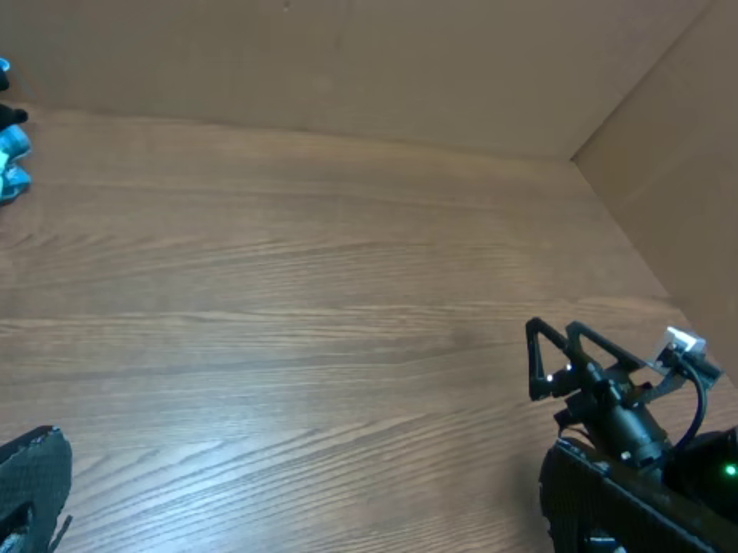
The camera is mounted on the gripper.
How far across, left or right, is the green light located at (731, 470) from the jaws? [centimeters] right 32 cm
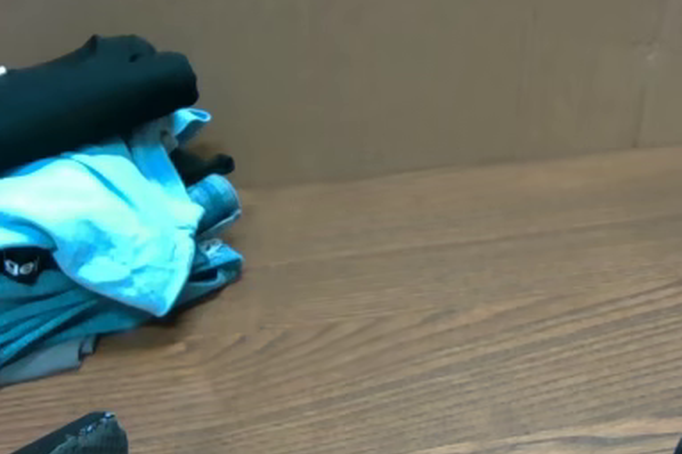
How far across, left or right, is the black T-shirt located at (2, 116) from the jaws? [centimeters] left 25 cm
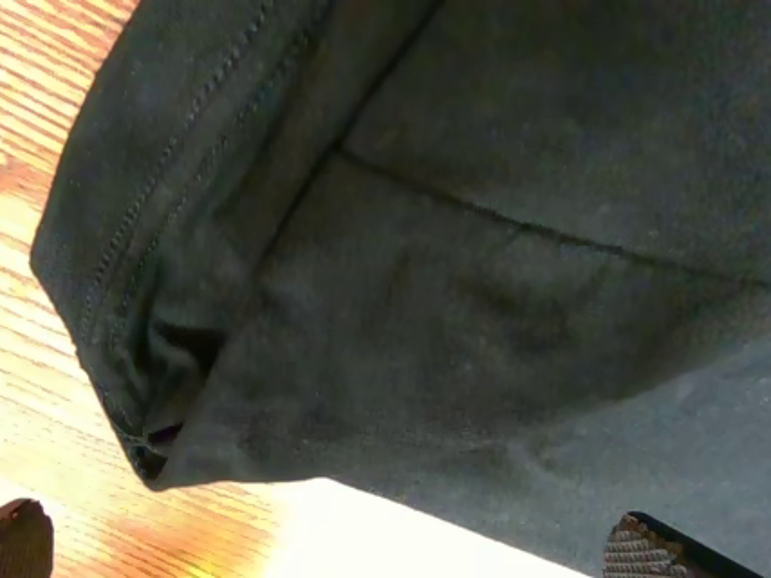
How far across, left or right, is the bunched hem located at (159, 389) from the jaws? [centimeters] left 5 cm
